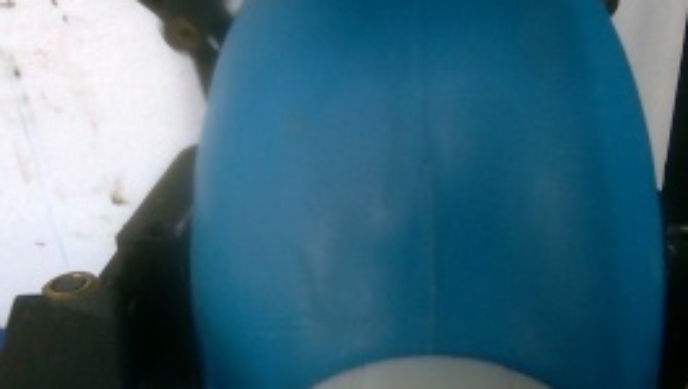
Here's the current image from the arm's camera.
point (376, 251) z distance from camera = 0.065 meters
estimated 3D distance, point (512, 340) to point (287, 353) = 0.025 meters
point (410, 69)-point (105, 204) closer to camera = point (410, 69)
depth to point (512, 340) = 0.064 meters
